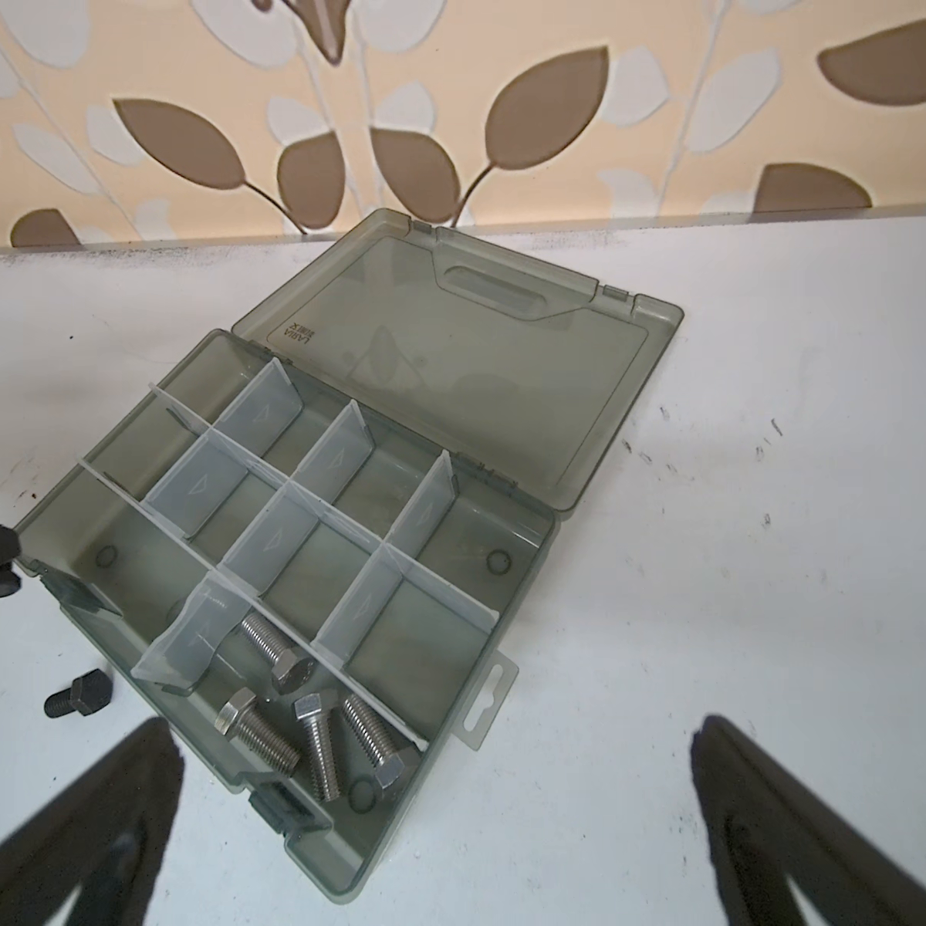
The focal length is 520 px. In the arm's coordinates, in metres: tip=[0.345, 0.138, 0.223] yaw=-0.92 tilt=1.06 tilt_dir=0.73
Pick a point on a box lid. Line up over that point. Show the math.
Box lid: at (488, 345)
Going straight down, the gripper lands at: (487, 792)
Offset right in the picture: about 0.019 m
Offset up in the picture: about 0.284 m
Picture right, in the arm's axes = (cos(yaw), sin(yaw)) = (cos(-0.92), sin(-0.92)) = (0.606, -0.796)
Picture up, in the arm's axes = (-sin(yaw), cos(yaw)) = (0.796, 0.606)
Move = offset right * picture right + offset up * picture up = 0.019 * (0.606, -0.796) + 0.284 * (0.796, 0.606) = (0.238, 0.157) m
Goal = tip + move = (0.345, 0.138) + (0.238, 0.157) = (0.583, 0.295) m
Distance to move = sqrt(0.238^2 + 0.157^2) = 0.285 m
Lined up already (within 0.02 m)? 0.285 >= 0.02, so no
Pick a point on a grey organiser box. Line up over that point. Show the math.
Grey organiser box: at (343, 477)
Going straight down, the gripper lands at: (487, 792)
Offset right in the picture: about -0.087 m
Offset up in the picture: about 0.174 m
Picture right, in the arm's axes = (cos(yaw), sin(yaw)) = (cos(-0.92), sin(-0.92)) = (0.606, -0.796)
Picture up, in the arm's axes = (-sin(yaw), cos(yaw)) = (0.796, 0.606)
Move = offset right * picture right + offset up * picture up = -0.087 * (0.606, -0.796) + 0.174 * (0.796, 0.606) = (0.086, 0.175) m
Goal = tip + move = (0.345, 0.138) + (0.086, 0.175) = (0.431, 0.313) m
Distance to move = sqrt(0.086^2 + 0.175^2) = 0.195 m
Lined up already (within 0.02 m)? 0.195 >= 0.02, so no
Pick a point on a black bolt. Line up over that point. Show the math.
Black bolt: at (86, 696)
Going straight down, the gripper lands at: (487, 792)
Offset right in the picture: about -0.232 m
Offset up in the picture: about 0.046 m
Picture right, in the arm's axes = (cos(yaw), sin(yaw)) = (cos(-0.92), sin(-0.92)) = (0.606, -0.796)
Picture up, in the arm's axes = (-sin(yaw), cos(yaw)) = (0.796, 0.606)
Move = offset right * picture right + offset up * picture up = -0.232 * (0.606, -0.796) + 0.046 * (0.796, 0.606) = (-0.104, 0.213) m
Goal = tip + move = (0.345, 0.138) + (-0.104, 0.213) = (0.241, 0.351) m
Distance to move = sqrt((-0.104)^2 + 0.213^2) = 0.237 m
Lined up already (within 0.02 m)? 0.237 >= 0.02, so no
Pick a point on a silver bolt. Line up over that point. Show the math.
Silver bolt: at (312, 708)
Going straight down, the gripper lands at: (487, 792)
Offset right in the picture: about -0.090 m
Offset up in the picture: about 0.036 m
Picture right, in the arm's axes = (cos(yaw), sin(yaw)) = (cos(-0.92), sin(-0.92)) = (0.606, -0.796)
Picture up, in the arm's axes = (-sin(yaw), cos(yaw)) = (0.796, 0.606)
Move = offset right * picture right + offset up * picture up = -0.090 * (0.606, -0.796) + 0.036 * (0.796, 0.606) = (-0.026, 0.093) m
Goal = tip + move = (0.345, 0.138) + (-0.026, 0.093) = (0.319, 0.231) m
Distance to move = sqrt((-0.026)^2 + 0.093^2) = 0.097 m
Lined up already (within 0.02 m)? 0.097 >= 0.02, so no
